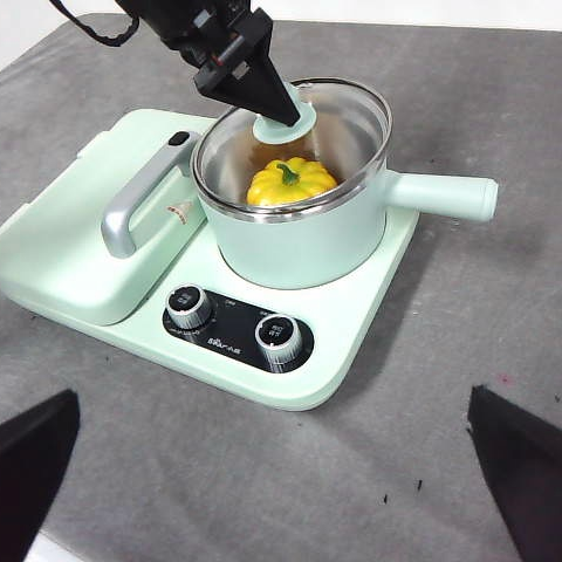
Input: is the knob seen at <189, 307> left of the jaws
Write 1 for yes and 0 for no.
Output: 1
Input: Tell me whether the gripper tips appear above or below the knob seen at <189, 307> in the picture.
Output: Below
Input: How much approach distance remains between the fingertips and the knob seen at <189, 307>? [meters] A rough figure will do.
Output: Around 0.28 meters
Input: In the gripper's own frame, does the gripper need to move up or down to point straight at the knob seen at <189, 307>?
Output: Down
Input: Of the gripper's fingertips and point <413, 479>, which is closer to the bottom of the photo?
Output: Point <413, 479>
